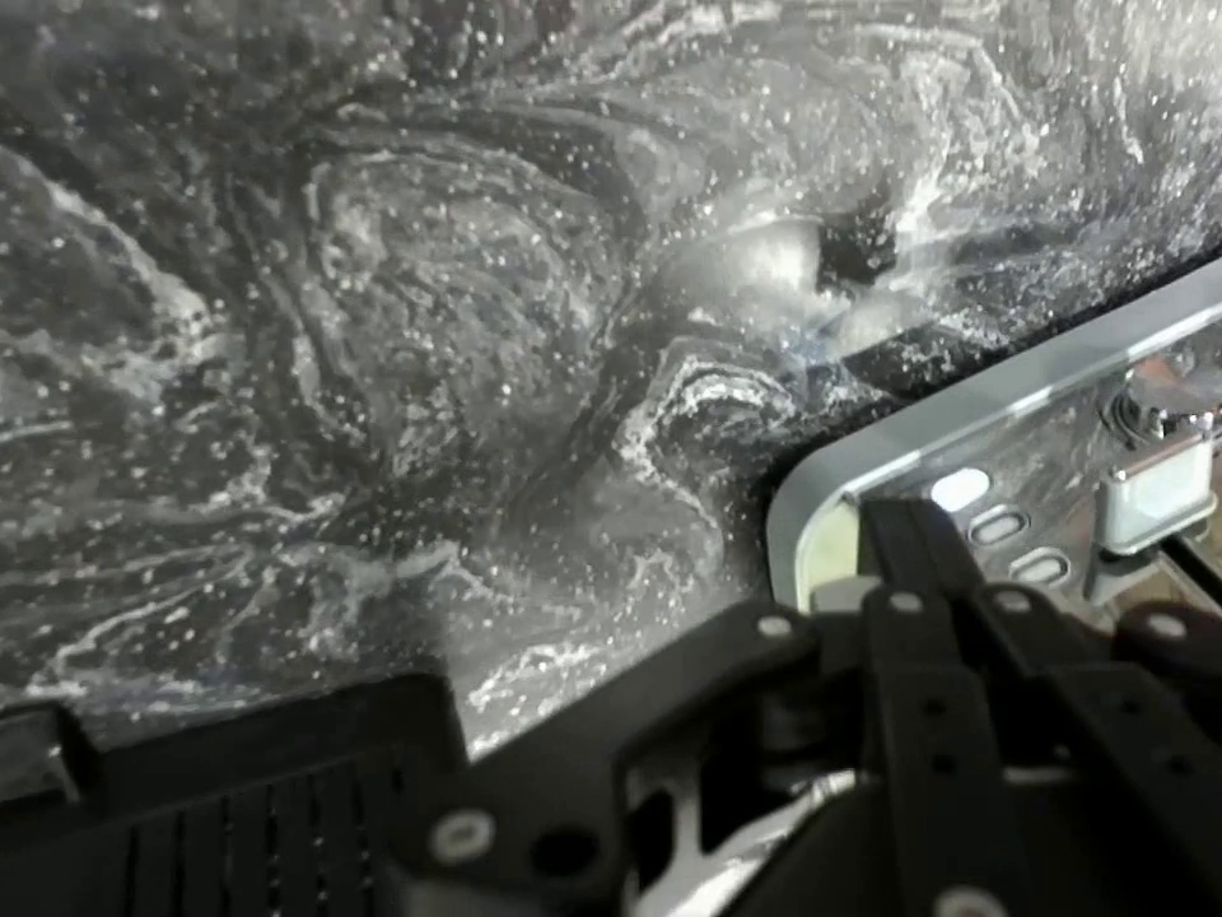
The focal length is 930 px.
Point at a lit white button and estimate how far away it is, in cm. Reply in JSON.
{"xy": [960, 489], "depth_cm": 25.2}
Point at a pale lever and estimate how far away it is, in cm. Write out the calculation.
Pixel: (1161, 496)
Edge pixels: (1095, 523), (1213, 465)
Size in pixels = √((1213 − 1095)² + (523 − 465)²) = 131 px
Real size ≈ 3.1 cm
Depth = focal length × real size / size in pixels = 930 × 3.1 / 131 = 22.0 cm
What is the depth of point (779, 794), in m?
0.12
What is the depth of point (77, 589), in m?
0.21
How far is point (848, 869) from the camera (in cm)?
8.3
